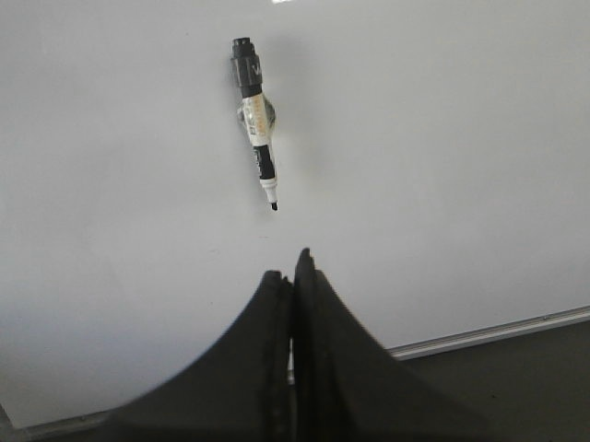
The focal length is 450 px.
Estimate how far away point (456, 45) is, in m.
0.365
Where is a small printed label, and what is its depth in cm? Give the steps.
Location: (254, 110)
Opposite edges: (252, 97), (260, 146)
Apparent size = √((260 - 252)² + (146 - 97)²) = 50 px
Actual size ≈ 3.8 cm
Distance from the camera = focal length × actual size / apparent size = 450 × 3.8 / 50 = 34.2 cm
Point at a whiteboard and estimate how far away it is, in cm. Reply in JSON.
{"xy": [430, 138], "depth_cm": 39.0}
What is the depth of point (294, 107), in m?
0.370
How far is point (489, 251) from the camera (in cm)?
43.5
